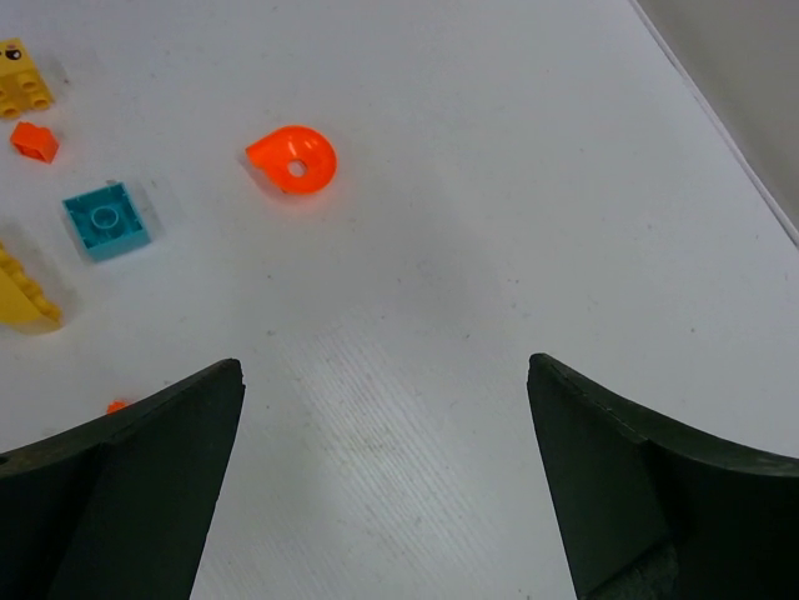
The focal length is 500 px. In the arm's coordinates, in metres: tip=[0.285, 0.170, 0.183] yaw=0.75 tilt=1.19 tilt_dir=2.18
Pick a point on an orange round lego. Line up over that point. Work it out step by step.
Orange round lego: at (295, 155)
Going straight down, the gripper lands at: (309, 411)
Gap right in the picture ≈ -0.019 m
Gap up in the picture ≈ 0.157 m
Picture right, in the arm's axes = (cos(yaw), sin(yaw)) = (cos(0.75), sin(0.75)) = (0.732, 0.682)
Picture up, in the arm's axes = (-sin(yaw), cos(yaw)) = (-0.682, 0.732)
Move = gap right × picture right + gap up × picture up = -0.019 × (0.732, 0.682) + 0.157 × (-0.682, 0.732) = (-0.121, 0.102) m
Target = tip + move = (0.285, 0.170) + (-0.121, 0.102) = (0.164, 0.272) m
Length of the move = √((-0.121)² + 0.102²) = 0.158 m
Already lined up (within 0.02 m)? 0.158 ≥ 0.02, so no
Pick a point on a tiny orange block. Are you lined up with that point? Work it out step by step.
Tiny orange block: at (34, 143)
Going straight down, the gripper lands at: (309, 411)
Gap right in the picture ≈ -0.161 m
Gap up in the picture ≈ 0.141 m
Picture right, in the arm's axes = (cos(yaw), sin(yaw)) = (cos(0.75), sin(0.75)) = (0.732, 0.682)
Picture up, in the arm's axes = (-sin(yaw), cos(yaw)) = (-0.682, 0.732)
Move = gap right × picture right + gap up × picture up = -0.161 × (0.732, 0.682) + 0.141 × (-0.682, 0.732) = (-0.214, -0.007) m
Target = tip + move = (0.285, 0.170) + (-0.214, -0.007) = (0.071, 0.163) m
Length of the move = √((-0.214)² + (-0.007)²) = 0.214 m
Lined up (within 0.02 m)? 0.214 ≥ 0.02, so no
